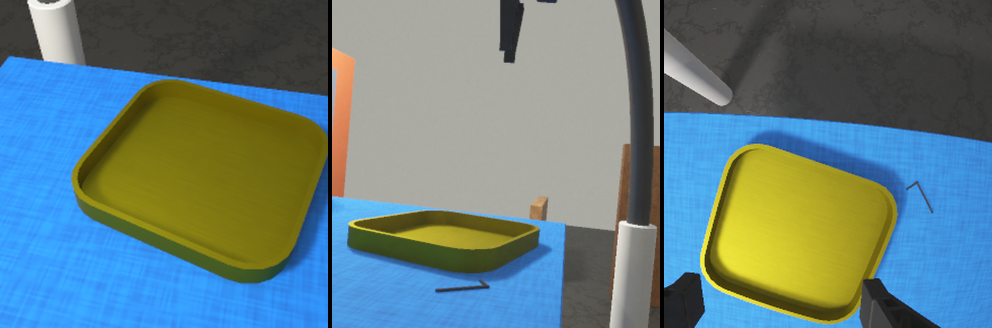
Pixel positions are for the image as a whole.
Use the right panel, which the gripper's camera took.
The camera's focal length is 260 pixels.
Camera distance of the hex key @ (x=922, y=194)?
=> 42.1 centimeters
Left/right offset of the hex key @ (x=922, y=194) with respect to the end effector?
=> 21.2 centimeters right
